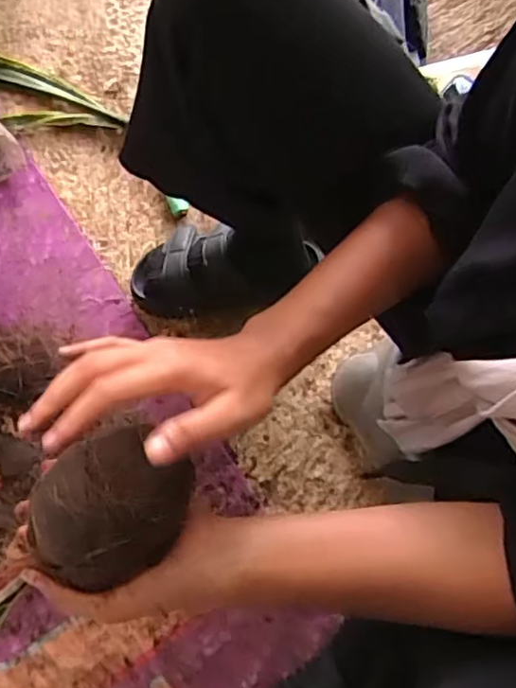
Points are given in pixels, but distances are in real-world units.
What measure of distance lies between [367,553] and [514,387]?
139 mm

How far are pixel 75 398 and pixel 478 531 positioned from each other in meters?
0.250

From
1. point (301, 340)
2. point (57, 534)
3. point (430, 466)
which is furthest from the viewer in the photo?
point (430, 466)

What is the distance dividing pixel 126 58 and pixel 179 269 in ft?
1.192

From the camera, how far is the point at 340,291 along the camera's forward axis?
15.91 inches

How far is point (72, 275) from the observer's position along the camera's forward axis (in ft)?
2.525

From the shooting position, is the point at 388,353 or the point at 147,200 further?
the point at 147,200

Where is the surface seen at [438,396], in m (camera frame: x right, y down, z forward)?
(0.129, 0.035, 0.470)

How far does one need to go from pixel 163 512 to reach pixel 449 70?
64.7 cm

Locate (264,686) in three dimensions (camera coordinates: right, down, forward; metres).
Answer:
(0.002, 0.334, 0.677)

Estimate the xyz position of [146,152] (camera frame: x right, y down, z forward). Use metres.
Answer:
(-0.103, -0.176, 0.540)

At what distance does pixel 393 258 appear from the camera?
408 mm

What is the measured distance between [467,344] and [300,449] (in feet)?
1.270

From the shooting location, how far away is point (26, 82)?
0.808m

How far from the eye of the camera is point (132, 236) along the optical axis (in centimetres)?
78.6

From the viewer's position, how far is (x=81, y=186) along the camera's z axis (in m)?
0.797

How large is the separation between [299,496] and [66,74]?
2.113ft

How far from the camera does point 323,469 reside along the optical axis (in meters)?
0.736

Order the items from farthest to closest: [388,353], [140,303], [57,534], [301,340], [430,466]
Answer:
[140,303] > [388,353] > [430,466] > [301,340] > [57,534]

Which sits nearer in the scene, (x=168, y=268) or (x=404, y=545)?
(x=404, y=545)

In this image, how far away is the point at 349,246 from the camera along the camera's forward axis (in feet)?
1.375

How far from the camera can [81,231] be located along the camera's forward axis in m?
0.783

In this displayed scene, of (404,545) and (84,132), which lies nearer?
(404,545)
